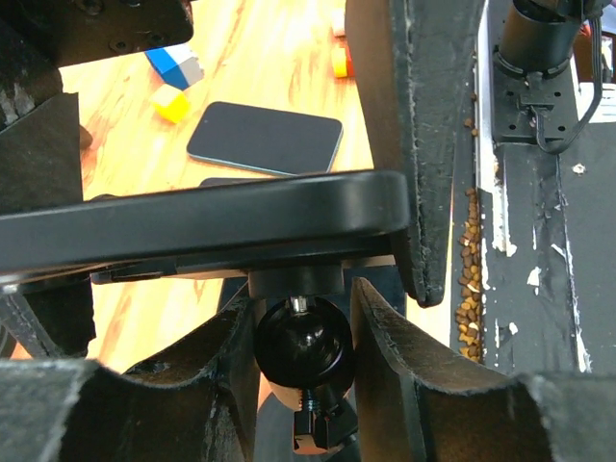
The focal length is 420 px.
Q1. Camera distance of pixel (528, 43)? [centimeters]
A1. 36 cm

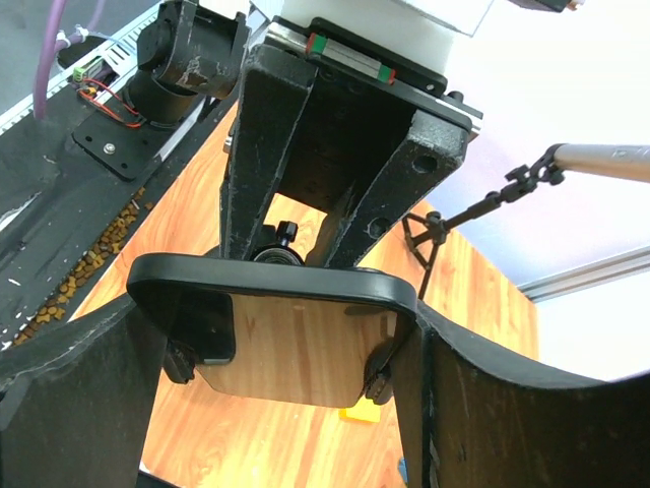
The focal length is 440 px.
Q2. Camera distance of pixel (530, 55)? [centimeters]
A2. 62 cm

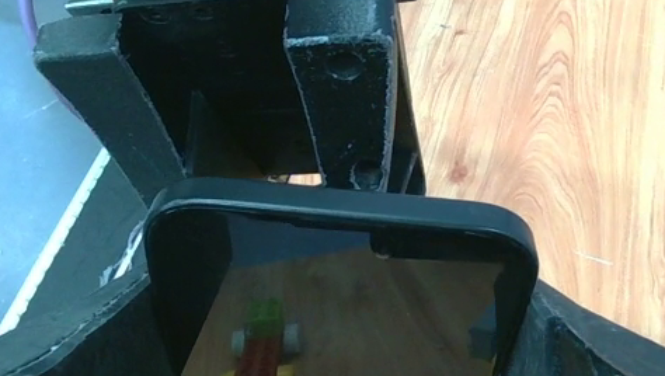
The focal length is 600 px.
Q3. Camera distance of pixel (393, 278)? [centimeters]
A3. 11 cm

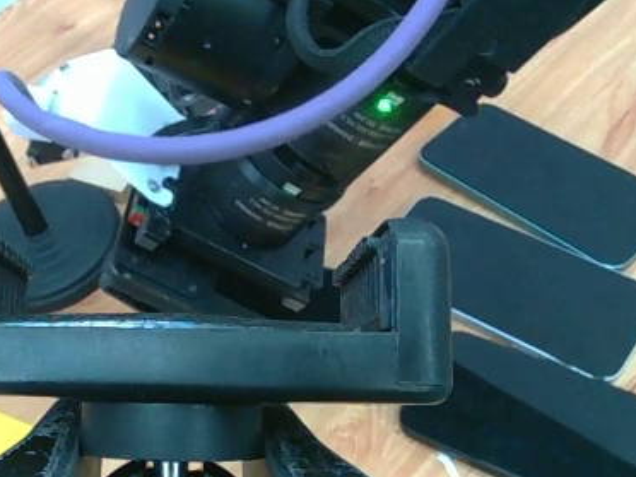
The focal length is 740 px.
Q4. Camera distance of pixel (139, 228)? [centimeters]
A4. 32 cm

